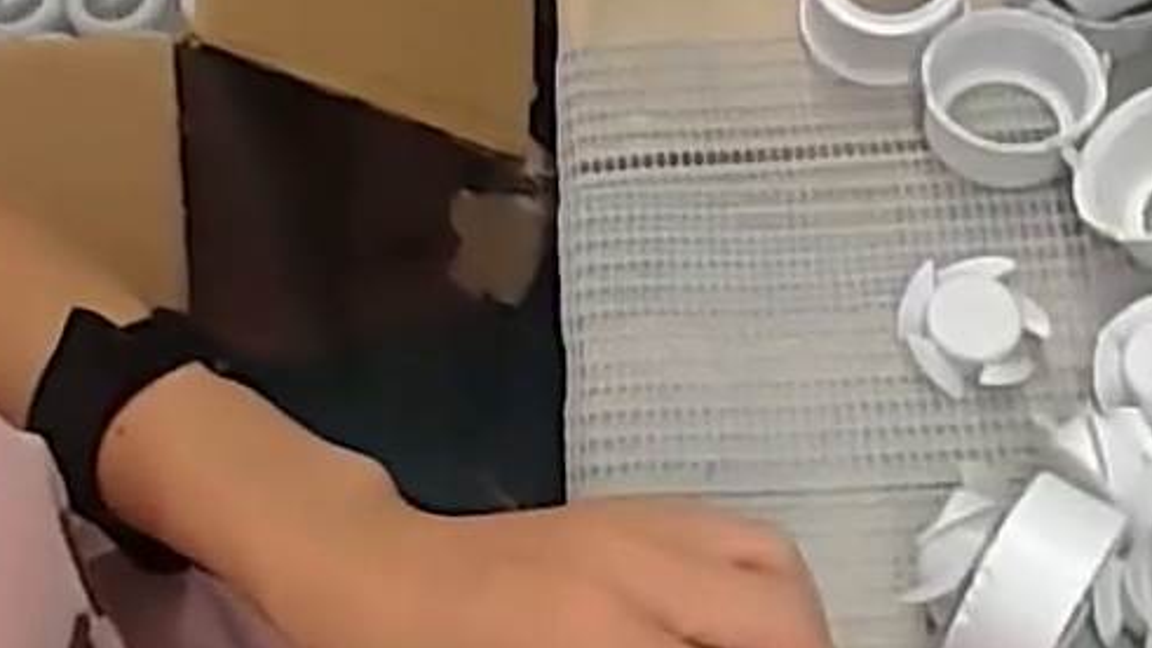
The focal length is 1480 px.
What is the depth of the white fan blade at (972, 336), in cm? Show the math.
Edges: (895, 326), (1051, 326)
Actual size ≈ 4.5 cm
Size in pixels = 1051 - 895 = 156 px
Depth = focal length · actual size / size in pixels = 1480 · 4.5 / 156 = 42.7 cm
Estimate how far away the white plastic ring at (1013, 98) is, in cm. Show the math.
Edges: (919, 91), (1108, 91)
Actual size ≈ 5.9 cm
Size in pixels = 1108 - 919 = 189 px
Depth = focal length · actual size / size in pixels = 1480 · 5.9 / 189 = 46.2 cm
